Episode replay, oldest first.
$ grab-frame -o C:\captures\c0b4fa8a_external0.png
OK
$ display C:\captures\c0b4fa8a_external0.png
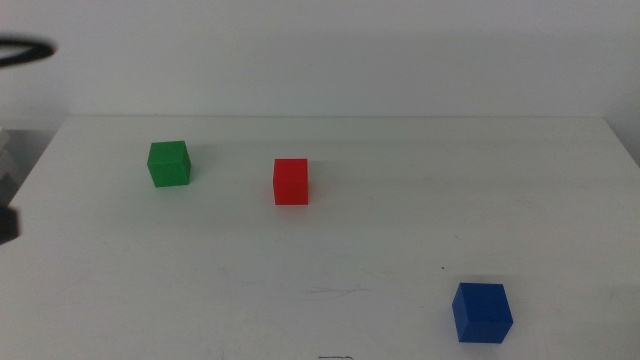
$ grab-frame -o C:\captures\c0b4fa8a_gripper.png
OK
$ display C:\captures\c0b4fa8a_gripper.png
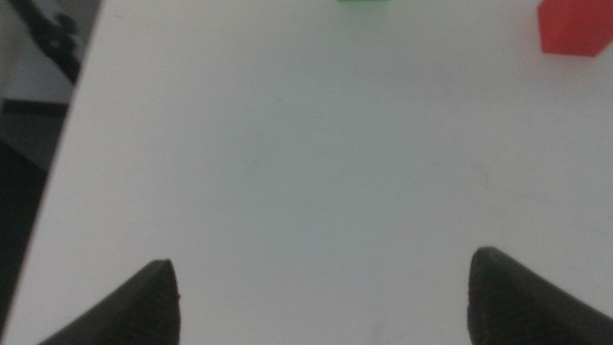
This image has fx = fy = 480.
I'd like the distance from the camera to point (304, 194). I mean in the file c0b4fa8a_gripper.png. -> around 38.1cm
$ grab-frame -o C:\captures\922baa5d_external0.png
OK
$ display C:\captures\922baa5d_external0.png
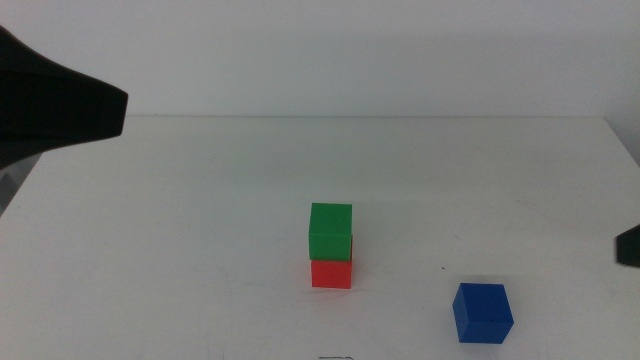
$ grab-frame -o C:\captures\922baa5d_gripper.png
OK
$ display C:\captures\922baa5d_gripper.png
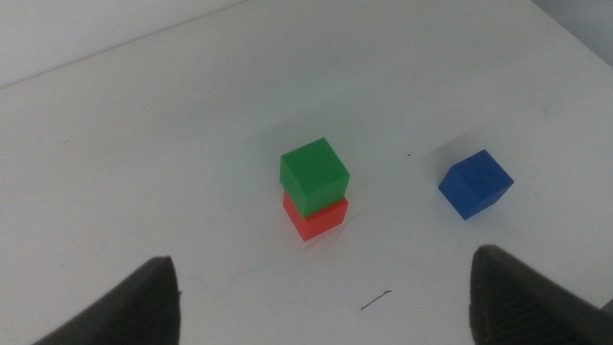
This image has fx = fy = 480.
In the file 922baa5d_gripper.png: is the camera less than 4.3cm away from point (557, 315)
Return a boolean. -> false
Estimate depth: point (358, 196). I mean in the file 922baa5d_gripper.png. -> around 56.2cm
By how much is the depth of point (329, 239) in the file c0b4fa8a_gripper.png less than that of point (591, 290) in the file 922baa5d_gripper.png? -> 14.1cm
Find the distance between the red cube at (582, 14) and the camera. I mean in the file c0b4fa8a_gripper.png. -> around 38.0cm
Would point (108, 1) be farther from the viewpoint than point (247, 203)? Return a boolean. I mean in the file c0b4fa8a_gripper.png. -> true
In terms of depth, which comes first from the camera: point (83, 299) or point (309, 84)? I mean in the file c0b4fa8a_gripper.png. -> point (83, 299)
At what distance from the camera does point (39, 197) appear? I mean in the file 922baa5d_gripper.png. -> around 54.7cm
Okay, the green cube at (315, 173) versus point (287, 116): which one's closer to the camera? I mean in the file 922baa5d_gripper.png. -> the green cube at (315, 173)
